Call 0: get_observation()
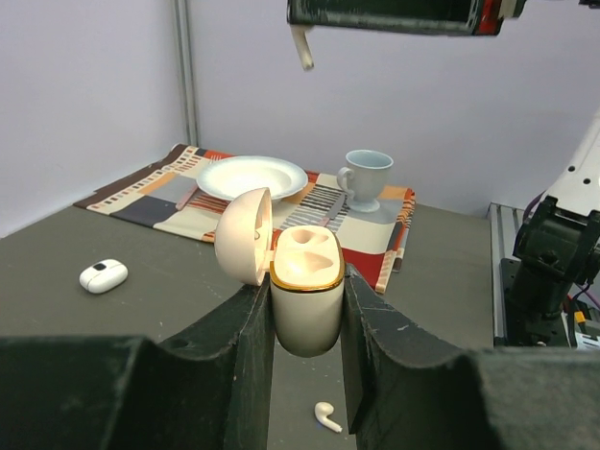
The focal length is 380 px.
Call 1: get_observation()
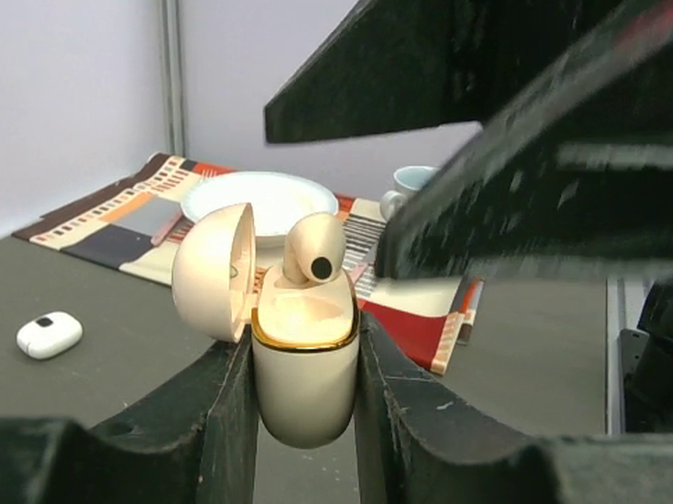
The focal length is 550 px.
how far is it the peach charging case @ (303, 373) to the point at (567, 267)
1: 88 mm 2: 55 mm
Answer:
2
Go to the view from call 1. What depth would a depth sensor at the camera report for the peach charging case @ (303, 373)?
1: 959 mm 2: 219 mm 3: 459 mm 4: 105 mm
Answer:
4
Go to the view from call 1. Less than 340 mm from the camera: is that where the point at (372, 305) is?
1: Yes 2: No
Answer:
2
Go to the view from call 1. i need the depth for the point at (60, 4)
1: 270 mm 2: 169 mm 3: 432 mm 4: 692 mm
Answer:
4
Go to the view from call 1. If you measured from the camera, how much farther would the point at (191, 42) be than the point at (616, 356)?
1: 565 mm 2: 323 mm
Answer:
2
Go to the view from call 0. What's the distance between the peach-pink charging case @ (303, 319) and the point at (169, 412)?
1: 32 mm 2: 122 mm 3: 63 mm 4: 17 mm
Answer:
3
